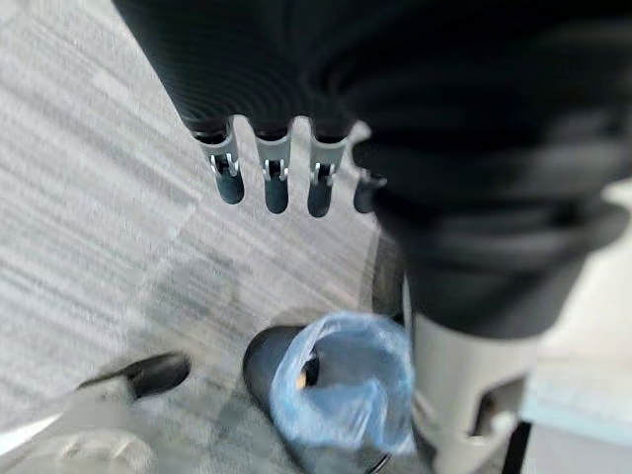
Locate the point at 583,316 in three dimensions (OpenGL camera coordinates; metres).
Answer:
(0.355, -0.084, -0.421)

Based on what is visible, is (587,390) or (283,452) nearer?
(587,390)

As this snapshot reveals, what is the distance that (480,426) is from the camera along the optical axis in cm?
7.8

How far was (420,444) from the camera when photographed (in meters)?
0.095

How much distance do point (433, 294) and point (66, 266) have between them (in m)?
0.606

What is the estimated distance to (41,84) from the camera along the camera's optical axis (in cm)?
49.7

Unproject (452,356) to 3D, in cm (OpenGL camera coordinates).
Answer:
(2.8, -2.2, -6.7)

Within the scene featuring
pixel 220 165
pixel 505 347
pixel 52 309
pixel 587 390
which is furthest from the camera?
pixel 52 309

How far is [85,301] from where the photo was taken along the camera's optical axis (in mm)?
496

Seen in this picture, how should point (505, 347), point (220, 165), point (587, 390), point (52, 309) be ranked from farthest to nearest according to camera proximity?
point (52, 309), point (587, 390), point (220, 165), point (505, 347)

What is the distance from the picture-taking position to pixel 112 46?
544mm

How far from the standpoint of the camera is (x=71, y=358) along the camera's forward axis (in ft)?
1.581

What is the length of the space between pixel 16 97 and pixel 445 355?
0.713 m

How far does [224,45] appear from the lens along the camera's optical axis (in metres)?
0.058

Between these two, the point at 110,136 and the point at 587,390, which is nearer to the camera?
the point at 587,390

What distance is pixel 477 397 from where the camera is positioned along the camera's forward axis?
0.070m

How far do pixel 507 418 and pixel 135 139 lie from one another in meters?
0.647

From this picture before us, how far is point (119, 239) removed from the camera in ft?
1.713

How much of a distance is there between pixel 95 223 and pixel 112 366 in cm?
23.6

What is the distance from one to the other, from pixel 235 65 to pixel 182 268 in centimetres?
55.0

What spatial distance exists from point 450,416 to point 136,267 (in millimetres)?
571

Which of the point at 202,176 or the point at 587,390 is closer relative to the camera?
the point at 587,390

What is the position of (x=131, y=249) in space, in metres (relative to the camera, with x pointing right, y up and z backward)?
(-0.326, 0.010, -0.528)
